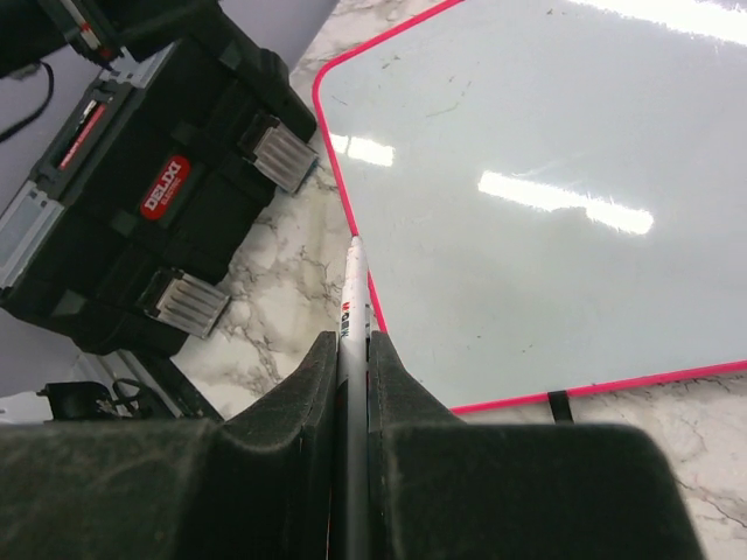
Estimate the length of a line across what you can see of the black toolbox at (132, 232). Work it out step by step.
Actual span ~ 39.1 cm
Endpoints: (65, 334), (257, 46)
Span in pixels = sqrt((257 - 65)**2 + (334 - 46)**2) = 346 px
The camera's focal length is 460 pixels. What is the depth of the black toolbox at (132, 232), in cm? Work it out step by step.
Distance from the camera = focal length * actual span / span in pixels = 460 * 39.1 / 346 = 52.0 cm
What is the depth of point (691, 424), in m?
0.312
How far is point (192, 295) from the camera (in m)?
0.561
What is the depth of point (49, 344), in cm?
69.0
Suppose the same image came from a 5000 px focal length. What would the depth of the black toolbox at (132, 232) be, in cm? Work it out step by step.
Distance from the camera = focal length * actual span / span in pixels = 5000 * 39.1 / 346 = 565.0 cm
